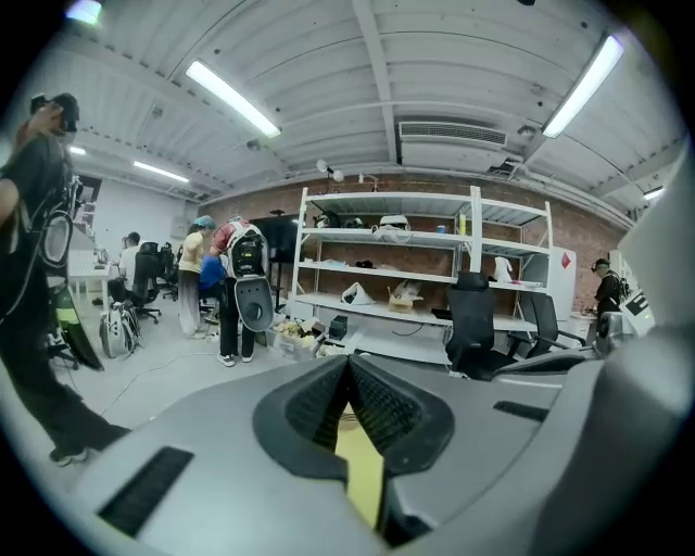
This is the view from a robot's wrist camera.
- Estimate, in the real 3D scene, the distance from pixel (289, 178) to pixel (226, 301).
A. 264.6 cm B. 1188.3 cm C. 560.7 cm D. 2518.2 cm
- A.
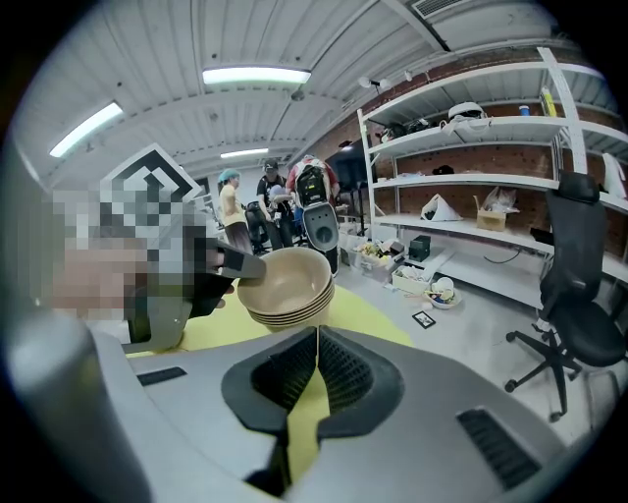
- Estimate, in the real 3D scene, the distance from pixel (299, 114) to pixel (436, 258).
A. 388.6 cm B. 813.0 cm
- A.
